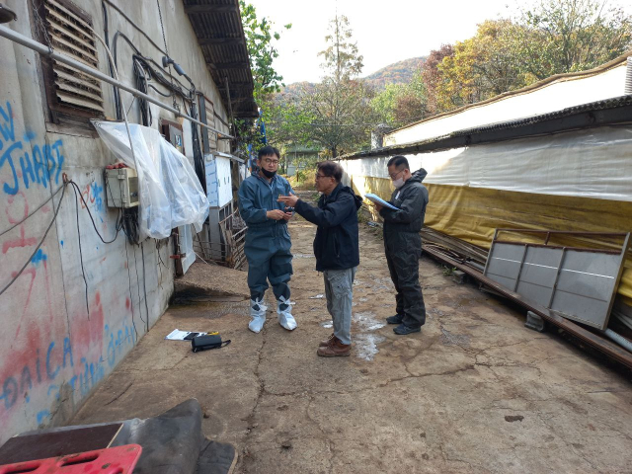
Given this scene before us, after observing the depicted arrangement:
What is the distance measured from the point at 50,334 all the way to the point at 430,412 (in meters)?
2.59

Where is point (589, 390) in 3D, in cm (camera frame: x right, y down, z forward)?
(214, 120, 289)

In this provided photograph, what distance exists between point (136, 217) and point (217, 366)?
157 centimetres

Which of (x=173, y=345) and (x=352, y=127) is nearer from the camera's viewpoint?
(x=173, y=345)

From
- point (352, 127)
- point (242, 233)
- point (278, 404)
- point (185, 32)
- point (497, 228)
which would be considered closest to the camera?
point (278, 404)

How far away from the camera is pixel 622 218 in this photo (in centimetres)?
363

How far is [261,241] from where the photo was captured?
12.6 feet

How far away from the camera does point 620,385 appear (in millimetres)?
2982

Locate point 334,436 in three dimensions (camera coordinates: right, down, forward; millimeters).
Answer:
(119, 1307, 2416)

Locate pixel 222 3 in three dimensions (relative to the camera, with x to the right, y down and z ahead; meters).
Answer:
(-1.57, -3.93, 6.22)

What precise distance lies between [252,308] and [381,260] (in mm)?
3859

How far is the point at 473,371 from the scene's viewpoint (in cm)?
319

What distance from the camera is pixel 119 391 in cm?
292

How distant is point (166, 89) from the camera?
5039 millimetres

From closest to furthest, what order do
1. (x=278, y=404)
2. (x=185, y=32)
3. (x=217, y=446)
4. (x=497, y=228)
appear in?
(x=217, y=446) → (x=278, y=404) → (x=497, y=228) → (x=185, y=32)

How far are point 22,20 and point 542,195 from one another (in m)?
5.23

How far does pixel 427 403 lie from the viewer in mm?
2758

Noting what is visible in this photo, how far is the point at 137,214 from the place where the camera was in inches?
133

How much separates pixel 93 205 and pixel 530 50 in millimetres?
18543

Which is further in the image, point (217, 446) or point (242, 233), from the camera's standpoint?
point (242, 233)

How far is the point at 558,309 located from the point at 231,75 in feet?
28.5

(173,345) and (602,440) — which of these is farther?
(173,345)

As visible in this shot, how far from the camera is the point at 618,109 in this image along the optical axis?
348 cm
